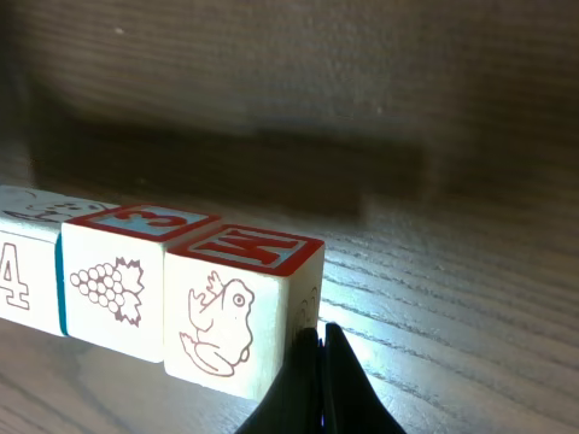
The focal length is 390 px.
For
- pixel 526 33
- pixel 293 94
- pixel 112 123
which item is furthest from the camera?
pixel 112 123

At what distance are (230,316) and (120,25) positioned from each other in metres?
0.130

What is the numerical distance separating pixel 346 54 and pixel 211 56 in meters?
0.050

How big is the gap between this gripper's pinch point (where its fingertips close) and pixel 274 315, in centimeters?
2.3

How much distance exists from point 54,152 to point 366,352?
0.155 meters

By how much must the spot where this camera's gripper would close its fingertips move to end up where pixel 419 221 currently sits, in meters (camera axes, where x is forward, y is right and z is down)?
(0.037, 0.039, -0.033)

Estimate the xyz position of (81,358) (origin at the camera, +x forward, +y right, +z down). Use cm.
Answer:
(19.2, -9.9, 6.8)

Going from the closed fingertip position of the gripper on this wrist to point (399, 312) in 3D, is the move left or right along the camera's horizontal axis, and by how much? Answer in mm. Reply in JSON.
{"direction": "right", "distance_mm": 35}

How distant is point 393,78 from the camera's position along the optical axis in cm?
12.6

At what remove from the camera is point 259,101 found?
0.141m

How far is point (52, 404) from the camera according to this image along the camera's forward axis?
0.204 m

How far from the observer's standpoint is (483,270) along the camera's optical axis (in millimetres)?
127

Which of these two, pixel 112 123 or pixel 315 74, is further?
pixel 112 123

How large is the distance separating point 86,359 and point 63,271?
115 millimetres

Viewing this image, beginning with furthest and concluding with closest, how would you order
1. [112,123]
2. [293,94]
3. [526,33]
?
[112,123] > [293,94] > [526,33]

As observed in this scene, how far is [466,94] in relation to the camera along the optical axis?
12.0 centimetres

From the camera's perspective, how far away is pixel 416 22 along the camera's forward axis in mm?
121

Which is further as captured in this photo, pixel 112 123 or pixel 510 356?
pixel 112 123

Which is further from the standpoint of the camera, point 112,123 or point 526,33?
point 112,123

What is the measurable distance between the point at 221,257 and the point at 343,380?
3.6 cm

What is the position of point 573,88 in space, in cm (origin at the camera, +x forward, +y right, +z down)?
(11.1, 8.5, -3.8)

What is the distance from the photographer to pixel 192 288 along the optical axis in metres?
0.085

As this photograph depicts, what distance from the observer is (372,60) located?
0.127 metres

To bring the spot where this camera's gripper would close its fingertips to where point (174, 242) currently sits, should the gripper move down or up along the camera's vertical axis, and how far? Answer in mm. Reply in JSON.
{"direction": "up", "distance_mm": 29}

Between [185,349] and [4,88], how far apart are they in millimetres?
159

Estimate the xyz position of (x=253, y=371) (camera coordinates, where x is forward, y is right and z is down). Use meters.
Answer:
(0.083, -0.007, 0.033)

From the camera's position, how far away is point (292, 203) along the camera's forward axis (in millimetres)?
144
